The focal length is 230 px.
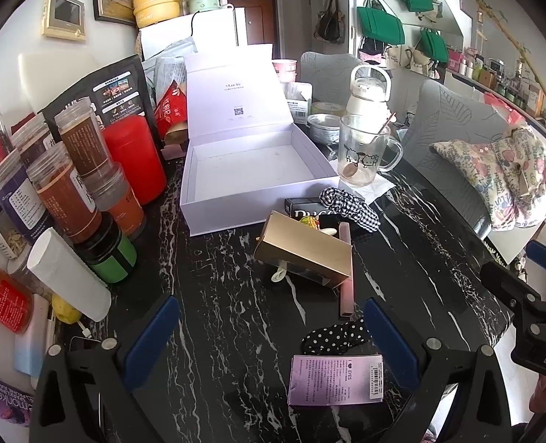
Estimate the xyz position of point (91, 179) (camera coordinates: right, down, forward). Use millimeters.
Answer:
(-248, -61, 229)

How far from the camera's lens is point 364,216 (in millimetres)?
280

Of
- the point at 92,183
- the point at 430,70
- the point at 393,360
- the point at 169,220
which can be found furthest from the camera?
the point at 430,70

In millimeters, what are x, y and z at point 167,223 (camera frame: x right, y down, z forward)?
(-168, 2, 330)

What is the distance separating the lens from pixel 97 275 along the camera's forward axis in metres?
0.23

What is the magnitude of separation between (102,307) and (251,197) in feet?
0.82

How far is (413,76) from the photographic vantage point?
157.8 cm

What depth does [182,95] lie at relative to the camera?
443 mm

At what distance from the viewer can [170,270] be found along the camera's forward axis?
269mm

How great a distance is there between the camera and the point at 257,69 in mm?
470

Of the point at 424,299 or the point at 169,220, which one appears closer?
the point at 424,299

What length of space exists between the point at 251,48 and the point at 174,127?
0.28 metres

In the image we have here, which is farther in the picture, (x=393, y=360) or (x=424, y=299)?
(x=424, y=299)

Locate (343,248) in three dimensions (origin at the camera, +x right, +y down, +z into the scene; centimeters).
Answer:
(7.8, 2.9, 23.9)

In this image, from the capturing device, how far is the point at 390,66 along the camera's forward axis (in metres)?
1.54

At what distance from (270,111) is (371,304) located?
17.66 inches

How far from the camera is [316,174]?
38.0cm

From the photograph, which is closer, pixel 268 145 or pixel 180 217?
pixel 180 217

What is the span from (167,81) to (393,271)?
706 mm

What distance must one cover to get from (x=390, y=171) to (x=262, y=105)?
306 mm

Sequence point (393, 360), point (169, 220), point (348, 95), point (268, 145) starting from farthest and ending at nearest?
1. point (348, 95)
2. point (268, 145)
3. point (169, 220)
4. point (393, 360)

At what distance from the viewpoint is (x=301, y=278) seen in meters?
0.26

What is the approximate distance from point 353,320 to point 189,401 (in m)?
0.19
